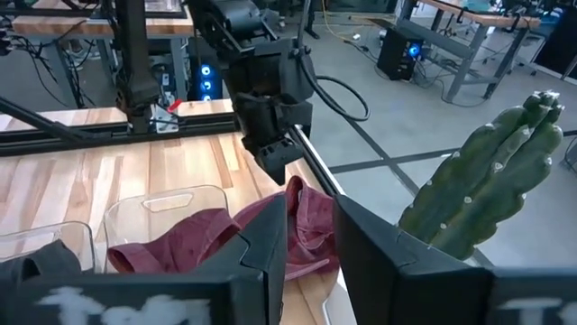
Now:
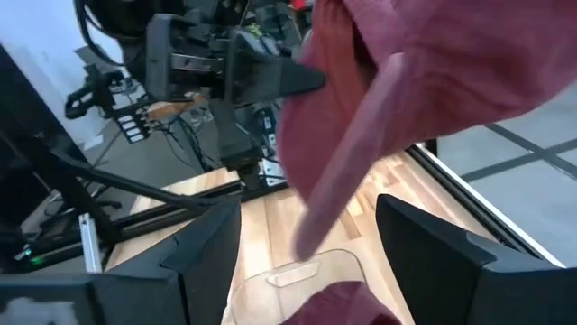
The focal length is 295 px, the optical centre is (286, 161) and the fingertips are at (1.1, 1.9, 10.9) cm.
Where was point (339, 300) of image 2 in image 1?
[202, 221]
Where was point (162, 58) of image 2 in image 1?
out of view
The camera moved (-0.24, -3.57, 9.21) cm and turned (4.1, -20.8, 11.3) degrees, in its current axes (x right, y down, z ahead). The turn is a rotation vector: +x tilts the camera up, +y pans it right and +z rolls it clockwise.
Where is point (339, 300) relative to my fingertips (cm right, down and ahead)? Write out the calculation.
Match in image 1: (202, 221)
Lens distortion: small
Corrected for the turn = (202, 221) rotated by (-4.1, 20.8, -11.3) degrees = (325, 246)
Shift in y = 246 - 300 = -54 px
Pixels from centre = 246 - 161 = 85 px
Depth = (focal length · move down - pixels from centre · move ahead) / shift = (295 · (-3.57) - 85 · 9.21) / (-54) = (-1053.15 - 782.85) / (-54) = -1836 / (-54) = 34.0 cm
Right of the camera ≈ 6.2 cm
Down from the camera ≈ 16.1 cm
From the fingertips = (right, down, depth) - fingertips = (6.2, 16.1, 34.0) - (1.1, 1.9, 10.9) = (5.1, 14.2, 23.1) cm
Between the fingers? no
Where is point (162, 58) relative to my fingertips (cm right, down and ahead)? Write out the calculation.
Match in image 1: out of view, so can't triangulate
Depth ≈ 19.7 cm
Right of the camera = (x - centre x) · depth / focal length = (162 - 286) · 19.7 / 295 = -8.3 cm
Down from the camera = (y - centre y) · depth / focal length = (58 - 161) · 19.7 / 295 = -6.9 cm
From the fingertips = (right, down, depth) - fingertips = (-8.3, -6.9, 19.7) - (1.1, 1.9, 10.9) = (-9.4, -8.8, 8.8) cm
Between the fingers? no
